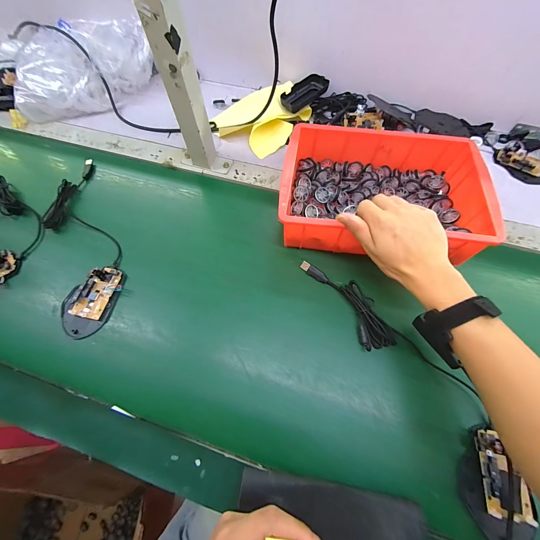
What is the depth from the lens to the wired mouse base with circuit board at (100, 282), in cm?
42.1
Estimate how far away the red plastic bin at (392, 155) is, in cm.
40.8
